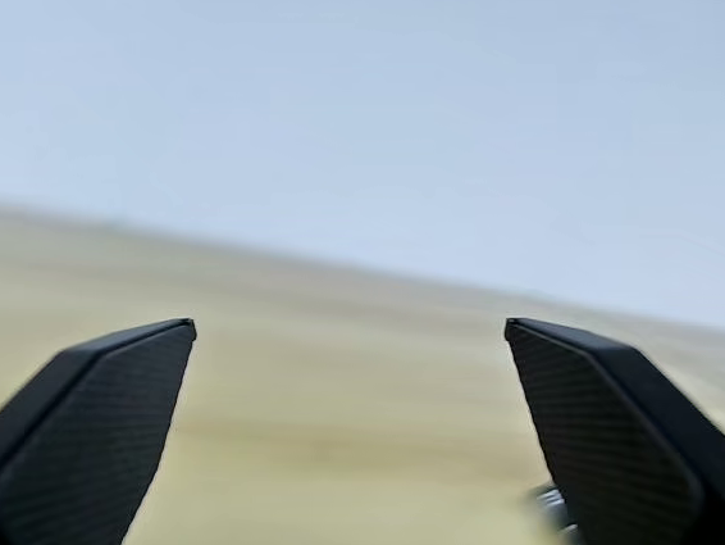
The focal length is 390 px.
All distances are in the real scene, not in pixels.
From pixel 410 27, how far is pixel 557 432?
62.7cm

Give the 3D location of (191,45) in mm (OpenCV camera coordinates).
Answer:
(-240, -317, 556)

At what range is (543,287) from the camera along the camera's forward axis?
28.50 inches

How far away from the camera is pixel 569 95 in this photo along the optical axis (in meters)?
0.631

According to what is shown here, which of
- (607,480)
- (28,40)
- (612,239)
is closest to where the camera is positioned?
(607,480)

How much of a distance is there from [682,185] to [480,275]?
369mm

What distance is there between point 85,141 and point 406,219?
50.0cm

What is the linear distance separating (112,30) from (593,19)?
0.687 metres

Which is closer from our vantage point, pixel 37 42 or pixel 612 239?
pixel 37 42

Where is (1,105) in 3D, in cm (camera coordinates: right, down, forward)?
(-50.4, -23.3, 53.7)

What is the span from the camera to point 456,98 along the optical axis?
61.1cm

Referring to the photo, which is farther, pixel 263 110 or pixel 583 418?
pixel 263 110

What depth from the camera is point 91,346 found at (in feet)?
0.224

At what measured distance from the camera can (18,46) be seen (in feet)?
1.718

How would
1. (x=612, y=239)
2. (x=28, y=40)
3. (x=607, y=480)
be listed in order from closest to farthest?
(x=607, y=480) → (x=28, y=40) → (x=612, y=239)

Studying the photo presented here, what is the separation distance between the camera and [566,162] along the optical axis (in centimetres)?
65.9

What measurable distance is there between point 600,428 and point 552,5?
27.98 inches

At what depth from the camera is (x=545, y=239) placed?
69.5cm

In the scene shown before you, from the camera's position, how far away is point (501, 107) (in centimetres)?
62.4

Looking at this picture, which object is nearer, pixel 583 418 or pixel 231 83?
pixel 583 418

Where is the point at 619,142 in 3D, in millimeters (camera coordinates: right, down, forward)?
(418, -210, 658)

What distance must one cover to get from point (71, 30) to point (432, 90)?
1.668 ft

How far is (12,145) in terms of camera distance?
1.812ft
